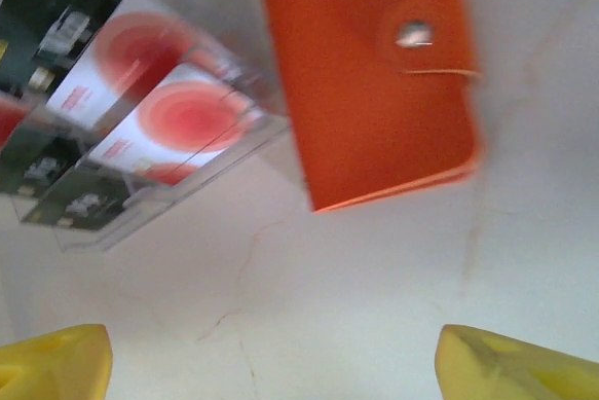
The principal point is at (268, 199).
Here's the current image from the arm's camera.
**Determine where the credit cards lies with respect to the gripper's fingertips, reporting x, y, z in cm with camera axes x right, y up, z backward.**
[-7.6, 7.9, -10.4]

